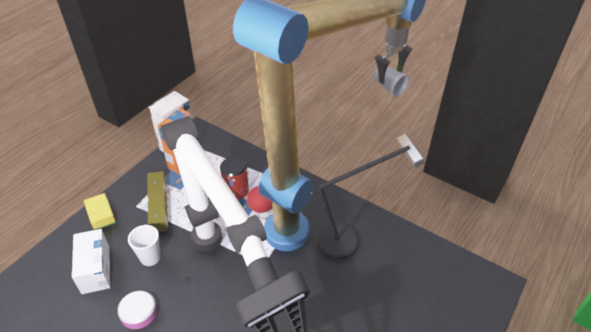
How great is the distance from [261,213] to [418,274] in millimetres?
455

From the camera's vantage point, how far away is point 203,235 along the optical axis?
4.504ft

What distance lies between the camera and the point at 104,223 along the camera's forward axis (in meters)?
1.444

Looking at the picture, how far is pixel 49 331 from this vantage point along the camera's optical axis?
1.250 meters

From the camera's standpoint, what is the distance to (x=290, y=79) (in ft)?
3.326

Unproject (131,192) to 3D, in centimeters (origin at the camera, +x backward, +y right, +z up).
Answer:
(-154.1, -47.3, -7.8)

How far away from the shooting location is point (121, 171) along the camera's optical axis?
2786 mm

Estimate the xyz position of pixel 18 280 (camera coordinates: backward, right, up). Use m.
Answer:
(-1.343, -0.687, -0.286)

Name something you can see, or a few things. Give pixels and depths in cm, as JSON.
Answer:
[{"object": "sponge", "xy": [99, 212], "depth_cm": 144.3}, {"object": "can", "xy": [235, 176], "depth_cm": 144.2}, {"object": "cup", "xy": [393, 81], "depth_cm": 154.3}, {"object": "box", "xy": [91, 261], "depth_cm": 128.9}]

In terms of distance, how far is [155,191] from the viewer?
149.0 cm

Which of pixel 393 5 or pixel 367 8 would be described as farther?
pixel 393 5

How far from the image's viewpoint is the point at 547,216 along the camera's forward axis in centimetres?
257.0

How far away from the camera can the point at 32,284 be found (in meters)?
1.335

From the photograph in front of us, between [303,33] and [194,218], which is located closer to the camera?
[303,33]

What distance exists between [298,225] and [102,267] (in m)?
0.489

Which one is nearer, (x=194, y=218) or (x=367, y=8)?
(x=367, y=8)

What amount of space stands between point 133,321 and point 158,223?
278mm

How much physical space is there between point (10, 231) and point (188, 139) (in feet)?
5.794
